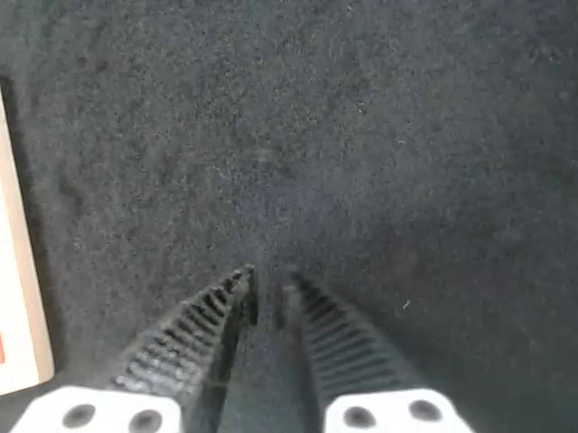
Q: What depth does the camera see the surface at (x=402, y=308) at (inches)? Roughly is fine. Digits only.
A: 5
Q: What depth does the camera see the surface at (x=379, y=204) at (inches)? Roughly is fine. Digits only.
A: 5
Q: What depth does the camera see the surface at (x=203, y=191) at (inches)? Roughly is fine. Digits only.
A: 6
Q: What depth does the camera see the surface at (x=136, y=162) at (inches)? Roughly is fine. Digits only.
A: 6
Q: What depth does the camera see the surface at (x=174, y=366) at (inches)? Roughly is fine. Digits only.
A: 3
